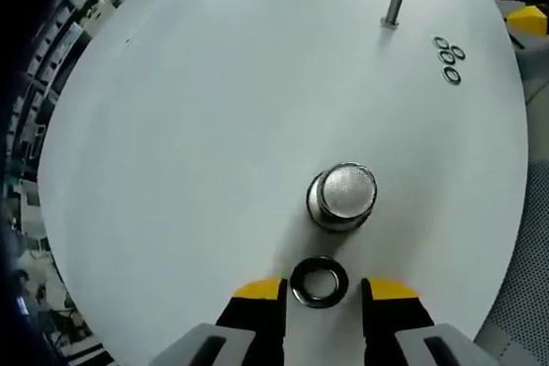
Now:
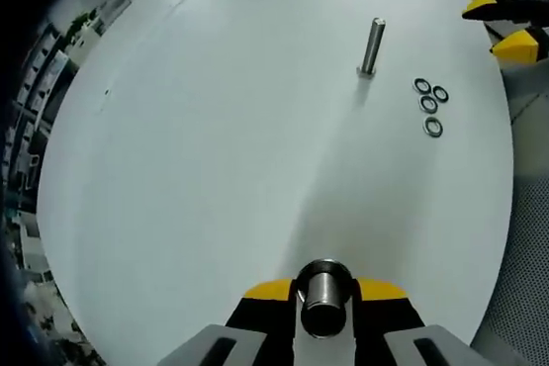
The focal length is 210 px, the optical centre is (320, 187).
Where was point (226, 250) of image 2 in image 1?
[231, 167]
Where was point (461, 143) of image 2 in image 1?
[478, 95]
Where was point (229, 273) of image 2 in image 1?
[231, 193]
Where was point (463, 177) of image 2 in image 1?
[481, 124]
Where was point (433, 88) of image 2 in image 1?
[451, 46]
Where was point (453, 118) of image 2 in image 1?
[470, 73]
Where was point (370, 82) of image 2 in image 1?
[393, 32]
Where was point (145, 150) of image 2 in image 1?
[162, 80]
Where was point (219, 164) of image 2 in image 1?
[239, 84]
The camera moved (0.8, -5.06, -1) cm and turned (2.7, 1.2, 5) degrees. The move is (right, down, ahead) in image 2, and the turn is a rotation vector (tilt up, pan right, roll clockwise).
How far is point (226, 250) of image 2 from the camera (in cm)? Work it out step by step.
In image 1: (231, 167)
Lens distortion: too large to triangulate
Estimated depth ≈ 14.4 cm
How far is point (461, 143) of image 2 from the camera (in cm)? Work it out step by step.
In image 1: (478, 95)
Lens distortion: too large to triangulate
Estimated depth ≈ 15.6 cm
